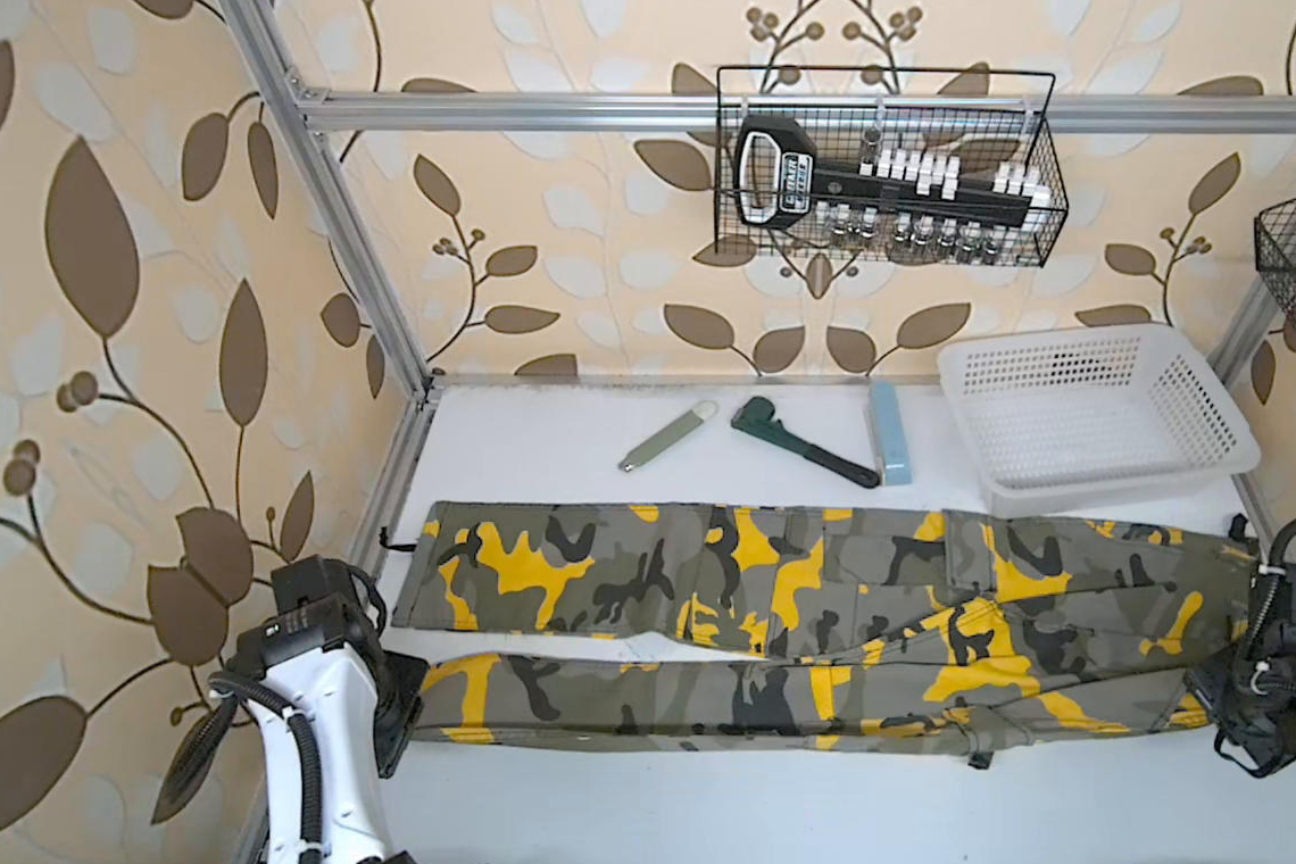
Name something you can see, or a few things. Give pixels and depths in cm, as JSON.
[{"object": "pale green utility knife", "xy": [665, 437], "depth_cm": 116.4}]
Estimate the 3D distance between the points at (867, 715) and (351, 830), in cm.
57.0
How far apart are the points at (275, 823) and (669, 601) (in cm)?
55.4
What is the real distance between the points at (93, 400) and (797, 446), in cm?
75.2
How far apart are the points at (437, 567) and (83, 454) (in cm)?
41.3
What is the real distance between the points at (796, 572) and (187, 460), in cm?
64.6
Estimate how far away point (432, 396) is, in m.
1.242
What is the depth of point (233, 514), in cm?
86.4
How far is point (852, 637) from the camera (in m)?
0.973
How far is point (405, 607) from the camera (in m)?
0.990
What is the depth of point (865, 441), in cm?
115.8
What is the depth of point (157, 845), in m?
0.760
